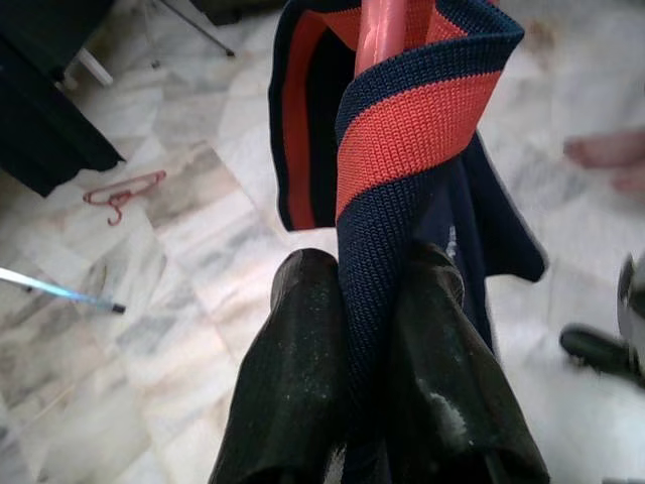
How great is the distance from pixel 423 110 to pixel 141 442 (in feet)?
3.685

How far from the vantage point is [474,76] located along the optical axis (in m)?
0.062

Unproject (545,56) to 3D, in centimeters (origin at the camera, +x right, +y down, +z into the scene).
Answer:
(60.9, -50.4, 111.5)

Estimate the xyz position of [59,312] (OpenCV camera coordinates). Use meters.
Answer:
(-0.823, 0.225, 1.251)

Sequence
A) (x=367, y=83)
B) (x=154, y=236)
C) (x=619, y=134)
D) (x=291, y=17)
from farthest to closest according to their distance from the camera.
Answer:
1. (x=154, y=236)
2. (x=619, y=134)
3. (x=291, y=17)
4. (x=367, y=83)

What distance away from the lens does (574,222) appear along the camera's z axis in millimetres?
885

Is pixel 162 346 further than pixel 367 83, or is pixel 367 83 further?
pixel 162 346

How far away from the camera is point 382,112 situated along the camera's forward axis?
64 mm

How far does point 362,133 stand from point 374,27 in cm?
2.9

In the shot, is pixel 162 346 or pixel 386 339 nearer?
pixel 386 339

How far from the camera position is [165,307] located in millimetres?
1123

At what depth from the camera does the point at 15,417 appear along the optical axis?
43.85 inches

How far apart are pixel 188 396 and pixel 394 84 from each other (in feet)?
3.459

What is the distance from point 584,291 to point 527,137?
1.365 feet

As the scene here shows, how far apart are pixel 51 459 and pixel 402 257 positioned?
4.250 feet

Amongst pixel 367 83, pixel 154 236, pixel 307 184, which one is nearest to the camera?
pixel 367 83

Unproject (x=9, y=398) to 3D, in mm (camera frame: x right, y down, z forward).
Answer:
(-902, 455, 1155)

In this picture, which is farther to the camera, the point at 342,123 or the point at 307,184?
the point at 307,184

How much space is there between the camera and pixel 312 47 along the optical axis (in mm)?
123

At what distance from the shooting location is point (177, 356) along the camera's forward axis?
103.8 centimetres

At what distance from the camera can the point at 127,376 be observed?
1058mm

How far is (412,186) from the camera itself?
6.5cm
